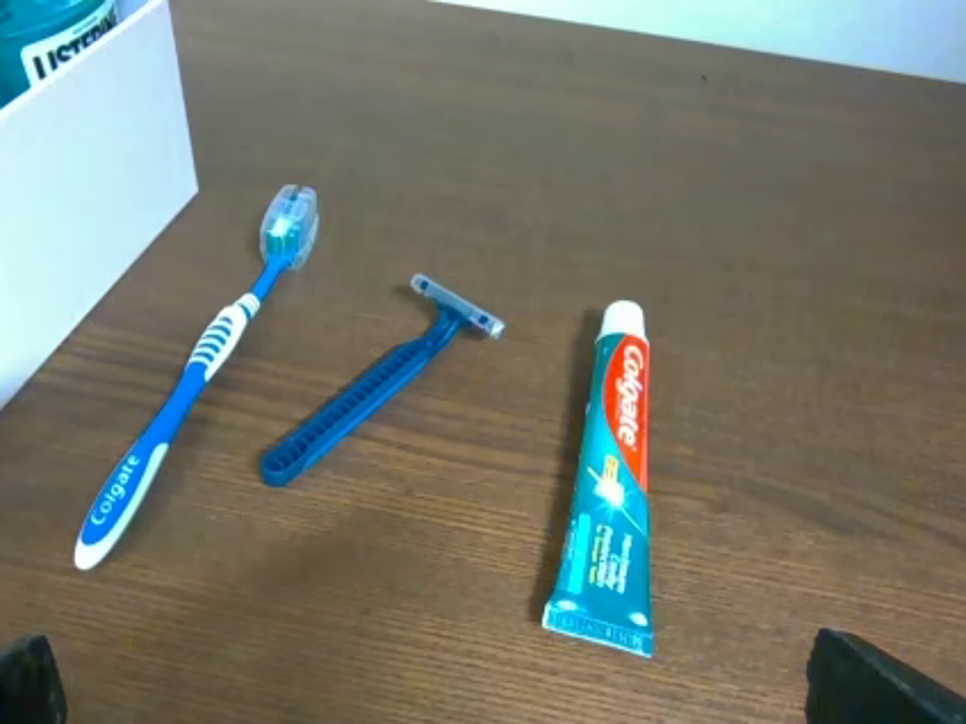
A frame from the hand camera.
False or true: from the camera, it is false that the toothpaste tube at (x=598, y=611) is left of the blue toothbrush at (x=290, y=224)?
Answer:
true
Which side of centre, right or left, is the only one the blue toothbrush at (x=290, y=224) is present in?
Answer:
left
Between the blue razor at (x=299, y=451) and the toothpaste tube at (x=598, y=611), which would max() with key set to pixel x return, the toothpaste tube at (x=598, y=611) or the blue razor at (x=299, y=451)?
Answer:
the toothpaste tube
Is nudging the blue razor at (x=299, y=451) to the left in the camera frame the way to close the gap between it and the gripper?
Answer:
no
